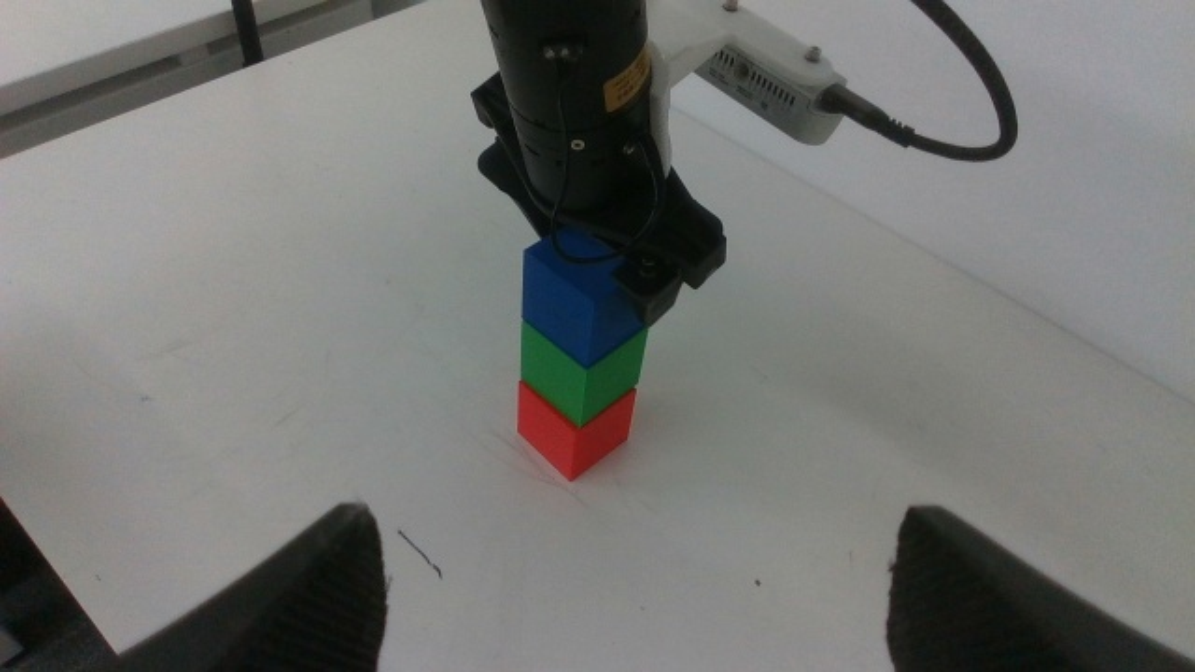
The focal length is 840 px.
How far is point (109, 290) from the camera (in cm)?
57.2
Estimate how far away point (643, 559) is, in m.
0.474
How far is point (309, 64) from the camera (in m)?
0.788
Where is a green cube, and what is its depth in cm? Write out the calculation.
Position in the image: (579, 389)
Edge pixels: (521, 372), (637, 378)
Size in pixels = √((637 - 521)² + (378 - 372)²) = 116 px
Real size ≈ 6.6 cm
Distance from the camera = focal length · real size / size in pixels = 840 · 6.6 / 116 = 47.8 cm
